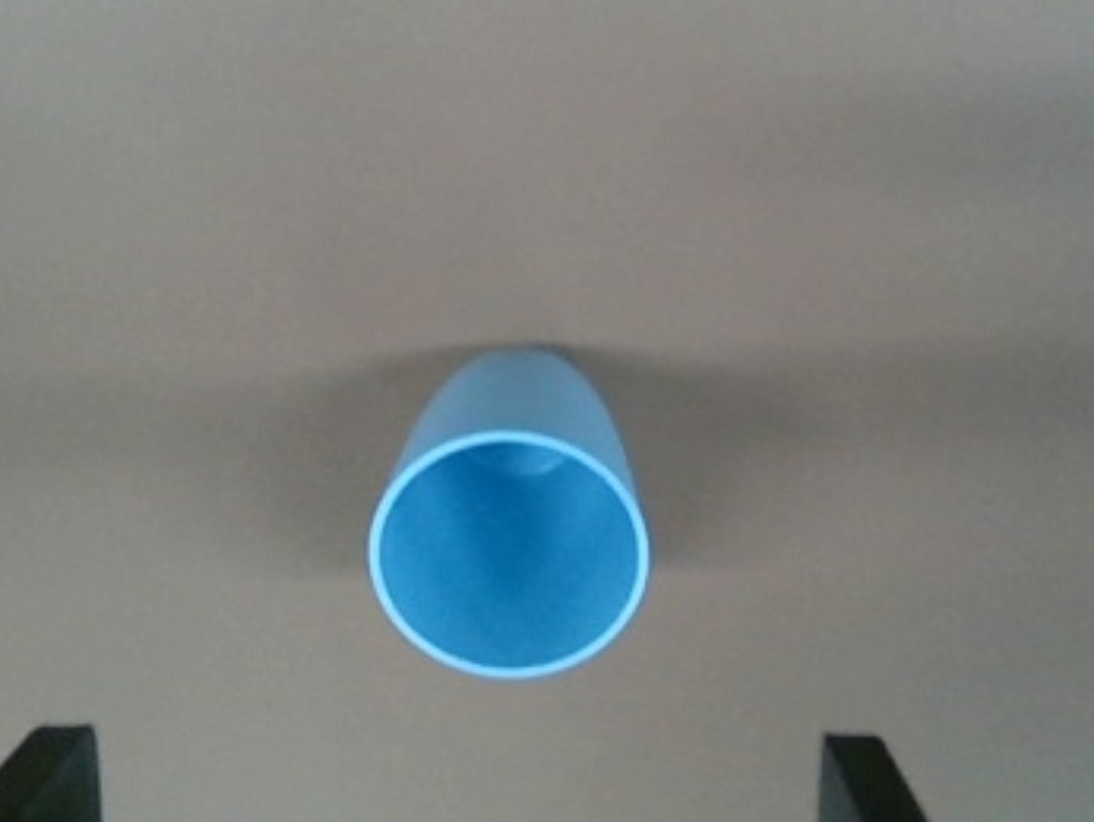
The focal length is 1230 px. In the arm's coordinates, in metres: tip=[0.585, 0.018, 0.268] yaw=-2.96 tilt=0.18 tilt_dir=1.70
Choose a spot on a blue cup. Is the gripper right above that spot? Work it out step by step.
Blue cup: at (504, 535)
Where the gripper would land: (518, 262)
Gap right in the picture ≈ -0.006 m
Gap up in the picture ≈ -0.086 m
Picture right, in the arm's axes = (cos(yaw), sin(yaw)) = (cos(-2.96), sin(-2.96)) = (-0.984, -0.181)
Picture up, in the arm's axes = (-sin(yaw), cos(yaw)) = (0.181, -0.984)
Move = gap right × picture right + gap up × picture up = -0.006 × (-0.984, -0.181) + (-0.086) × (0.181, -0.984) = (-0.010, 0.086) m
New position = tip + move = (0.585, 0.018) + (-0.010, 0.086) = (0.575, 0.104) m
Distance to move = √((-0.010)² + 0.086²) = 0.087 m
Lined up (within 0.02 m)? 0.087 ≥ 0.02, so no
